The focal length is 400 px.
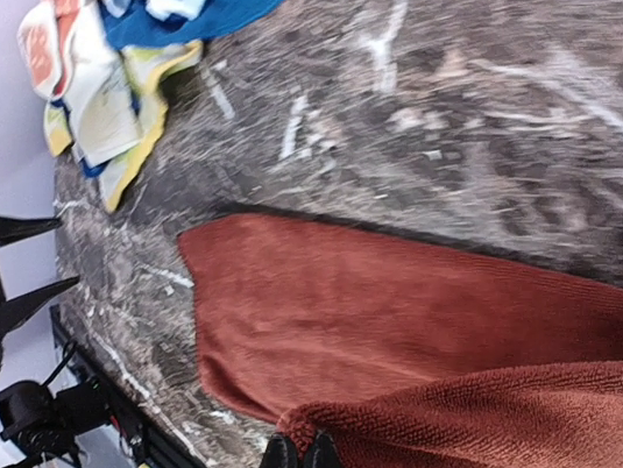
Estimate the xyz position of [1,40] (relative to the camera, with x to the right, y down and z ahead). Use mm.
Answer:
(-432, -279, 398)

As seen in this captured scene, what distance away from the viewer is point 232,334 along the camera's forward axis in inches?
10.83

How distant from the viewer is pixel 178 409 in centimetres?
34.8

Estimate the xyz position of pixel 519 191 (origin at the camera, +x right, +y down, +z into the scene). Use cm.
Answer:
(9.3, -1.9, 16.1)

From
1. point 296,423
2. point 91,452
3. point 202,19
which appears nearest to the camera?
point 296,423

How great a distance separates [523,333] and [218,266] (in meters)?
0.194

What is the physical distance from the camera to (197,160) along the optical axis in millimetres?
284

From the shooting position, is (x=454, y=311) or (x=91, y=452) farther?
(x=91, y=452)

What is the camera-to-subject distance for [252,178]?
0.254 meters

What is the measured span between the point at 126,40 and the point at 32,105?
323 mm

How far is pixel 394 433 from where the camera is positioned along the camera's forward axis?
10.2 cm

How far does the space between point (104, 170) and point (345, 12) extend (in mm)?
293

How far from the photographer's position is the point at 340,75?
20.7 cm

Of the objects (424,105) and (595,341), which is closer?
(595,341)

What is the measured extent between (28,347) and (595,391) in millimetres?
760

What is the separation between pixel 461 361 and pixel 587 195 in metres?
0.097

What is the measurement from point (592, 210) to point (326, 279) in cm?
14.2

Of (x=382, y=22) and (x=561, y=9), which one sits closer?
(x=561, y=9)

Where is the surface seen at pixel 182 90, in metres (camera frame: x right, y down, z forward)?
(-0.100, -0.113, 0.286)

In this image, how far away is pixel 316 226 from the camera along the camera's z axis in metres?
0.221

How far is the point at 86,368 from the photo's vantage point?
1.541ft

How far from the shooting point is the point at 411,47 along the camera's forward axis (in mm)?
181

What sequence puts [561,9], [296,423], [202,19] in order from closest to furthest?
[296,423] < [561,9] < [202,19]
